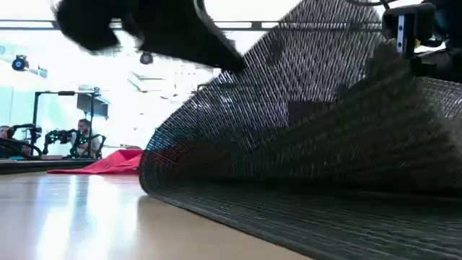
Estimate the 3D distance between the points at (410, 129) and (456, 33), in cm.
14.4
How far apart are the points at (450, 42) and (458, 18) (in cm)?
3.8
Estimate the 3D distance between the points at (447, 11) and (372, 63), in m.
0.103
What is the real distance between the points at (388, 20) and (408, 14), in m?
0.035
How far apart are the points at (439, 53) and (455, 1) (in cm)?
7.2
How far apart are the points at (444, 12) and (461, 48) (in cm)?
5.4
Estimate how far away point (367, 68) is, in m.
0.388
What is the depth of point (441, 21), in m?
0.323
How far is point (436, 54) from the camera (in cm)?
30.7
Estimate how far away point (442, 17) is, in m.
0.320
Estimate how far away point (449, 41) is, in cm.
32.9
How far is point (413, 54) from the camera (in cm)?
30.4
